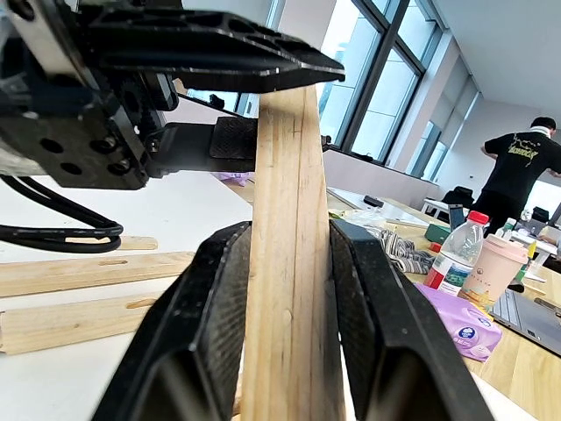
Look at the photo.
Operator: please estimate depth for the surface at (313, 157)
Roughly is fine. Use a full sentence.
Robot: The depth of the surface at (313, 157) is 11cm.
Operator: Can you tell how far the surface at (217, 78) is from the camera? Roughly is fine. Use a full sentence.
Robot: From where the picture was taken, the surface at (217, 78) is about 9cm away.
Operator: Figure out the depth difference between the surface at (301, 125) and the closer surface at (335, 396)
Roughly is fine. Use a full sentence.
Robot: With the surface at (335, 396) set to zero depth, the surface at (301, 125) sits at 4cm.
